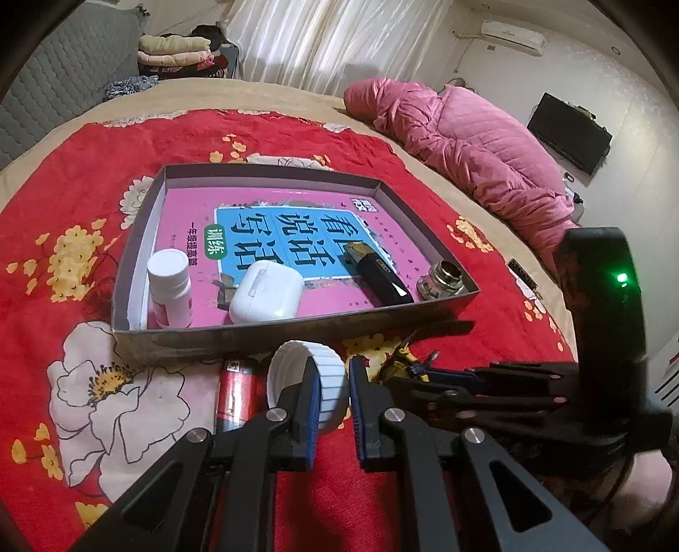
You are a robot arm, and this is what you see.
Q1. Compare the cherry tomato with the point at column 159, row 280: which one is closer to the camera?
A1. I can't find the cherry tomato in this picture.

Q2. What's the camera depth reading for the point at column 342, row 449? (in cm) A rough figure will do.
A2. 14 centimeters

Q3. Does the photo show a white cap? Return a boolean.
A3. true

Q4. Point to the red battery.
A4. column 240, row 393

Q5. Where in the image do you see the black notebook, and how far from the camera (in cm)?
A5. This image doesn't seem to have a black notebook in it.

